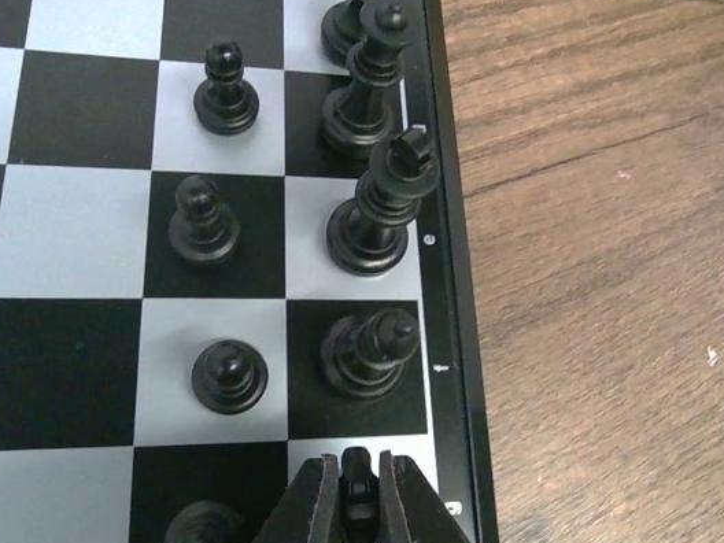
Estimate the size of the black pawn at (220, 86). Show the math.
Physical span ≈ 2.0 cm
Edge pixels: (207, 51), (237, 132)
Span in pixels = √((237 − 207)² + (132 − 51)²) = 86 px
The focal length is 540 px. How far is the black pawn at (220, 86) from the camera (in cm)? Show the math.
Depth = focal length × physical span ÷ span in pixels = 540 × 2.0 ÷ 86 = 12.6 cm
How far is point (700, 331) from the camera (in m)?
0.161
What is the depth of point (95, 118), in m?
0.129
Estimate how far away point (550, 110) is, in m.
0.175
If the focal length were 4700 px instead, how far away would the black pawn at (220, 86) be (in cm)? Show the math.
Depth = focal length × physical span ÷ span in pixels = 4700 × 2.0 ÷ 86 = 109.3 cm
